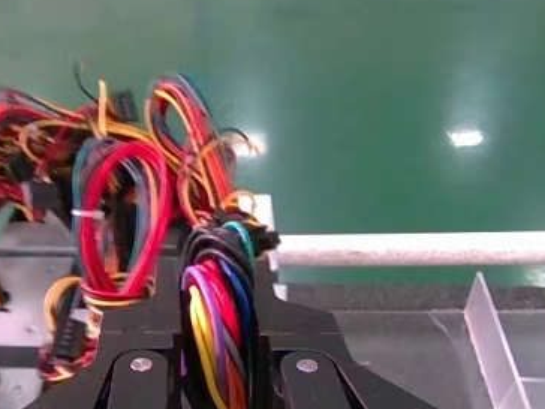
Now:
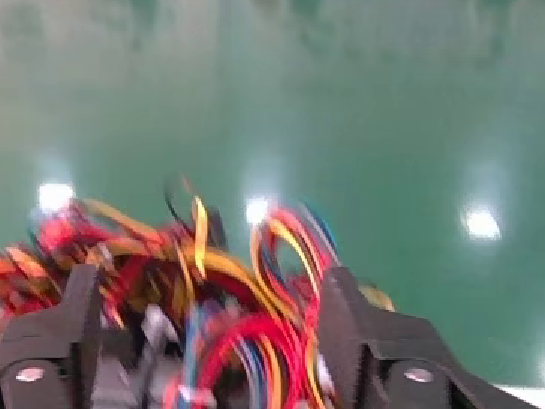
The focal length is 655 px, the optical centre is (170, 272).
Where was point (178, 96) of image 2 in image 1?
[148, 34]
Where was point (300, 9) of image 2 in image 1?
out of view
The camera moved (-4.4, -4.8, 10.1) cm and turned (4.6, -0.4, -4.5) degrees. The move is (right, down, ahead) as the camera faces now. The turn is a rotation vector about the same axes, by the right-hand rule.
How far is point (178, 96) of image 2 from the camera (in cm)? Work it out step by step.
Match in image 1: (148, 34)
Lens distortion: small
Corrected for the turn = (148, 34) rotated by (-4.6, 0.4, 4.5) degrees = (169, 91)
Parallax in x = 169 − 178 = -9 px, too small to triangulate
Estimated depth ≈ 299.9 cm
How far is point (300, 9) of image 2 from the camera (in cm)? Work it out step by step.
Match in image 1: out of view, so can't triangulate
Estimated depth ≈ 377.8 cm
